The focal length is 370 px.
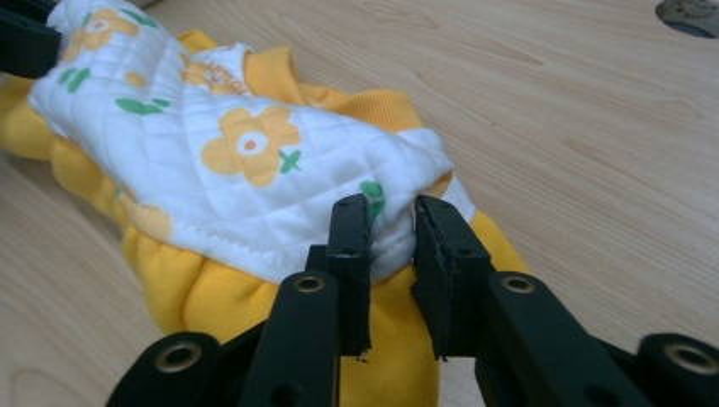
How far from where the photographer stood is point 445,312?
7.5 centimetres

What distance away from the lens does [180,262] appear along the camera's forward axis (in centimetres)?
9.5

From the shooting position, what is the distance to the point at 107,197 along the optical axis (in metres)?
0.134

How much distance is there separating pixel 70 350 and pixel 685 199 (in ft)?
0.852

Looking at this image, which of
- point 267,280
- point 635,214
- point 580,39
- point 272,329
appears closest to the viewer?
point 272,329

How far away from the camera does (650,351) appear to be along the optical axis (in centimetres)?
5.3

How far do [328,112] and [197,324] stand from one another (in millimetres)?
71

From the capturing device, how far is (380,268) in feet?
0.322

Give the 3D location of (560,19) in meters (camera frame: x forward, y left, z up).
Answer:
(0.246, -0.136, 0.124)

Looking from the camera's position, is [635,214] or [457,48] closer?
[635,214]

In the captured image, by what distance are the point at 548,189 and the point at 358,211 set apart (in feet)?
0.386

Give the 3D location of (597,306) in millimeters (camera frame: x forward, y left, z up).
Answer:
(137, -90, -39)

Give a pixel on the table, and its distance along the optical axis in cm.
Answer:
[594,128], 18.8 cm

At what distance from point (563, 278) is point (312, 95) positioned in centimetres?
13.7

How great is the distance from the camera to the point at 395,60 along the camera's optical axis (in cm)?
22.8

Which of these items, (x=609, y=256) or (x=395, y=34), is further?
(x=395, y=34)

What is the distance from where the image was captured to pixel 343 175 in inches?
3.95

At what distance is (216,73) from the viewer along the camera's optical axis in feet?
0.556
